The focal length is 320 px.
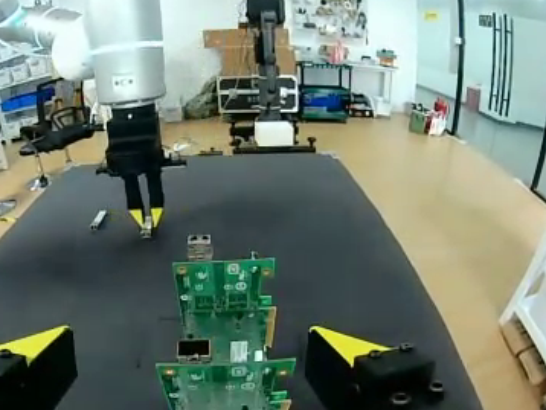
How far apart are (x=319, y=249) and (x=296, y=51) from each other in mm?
4052

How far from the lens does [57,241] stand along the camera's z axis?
0.44 meters

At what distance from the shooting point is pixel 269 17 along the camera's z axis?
1.98 m

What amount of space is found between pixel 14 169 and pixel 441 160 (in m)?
4.58

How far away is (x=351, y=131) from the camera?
3.53 m

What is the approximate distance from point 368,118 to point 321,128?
951mm

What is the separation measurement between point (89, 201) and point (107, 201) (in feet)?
0.14

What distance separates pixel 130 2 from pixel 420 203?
2224 millimetres

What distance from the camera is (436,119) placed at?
3632 millimetres

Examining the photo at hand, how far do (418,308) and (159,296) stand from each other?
31.8 centimetres

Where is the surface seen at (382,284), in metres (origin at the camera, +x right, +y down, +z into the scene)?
(0.144, 0.098, 0.390)

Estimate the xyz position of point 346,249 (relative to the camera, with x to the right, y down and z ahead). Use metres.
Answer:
(0.108, 0.062, 0.455)

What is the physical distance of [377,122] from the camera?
3950 millimetres

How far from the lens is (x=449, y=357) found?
0.937 ft

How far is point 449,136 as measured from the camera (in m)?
3.71

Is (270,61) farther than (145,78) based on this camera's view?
Yes

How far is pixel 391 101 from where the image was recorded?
442.8 cm

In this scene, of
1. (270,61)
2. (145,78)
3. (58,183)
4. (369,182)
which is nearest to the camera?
(145,78)

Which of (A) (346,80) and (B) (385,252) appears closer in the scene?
(B) (385,252)

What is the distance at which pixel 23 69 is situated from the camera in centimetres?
293.2

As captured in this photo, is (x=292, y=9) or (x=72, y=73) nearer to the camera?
(x=72, y=73)

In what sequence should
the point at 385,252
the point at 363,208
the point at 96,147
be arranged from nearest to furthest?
the point at 385,252
the point at 363,208
the point at 96,147

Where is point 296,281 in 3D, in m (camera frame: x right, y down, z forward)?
(0.031, 0.094, 0.394)
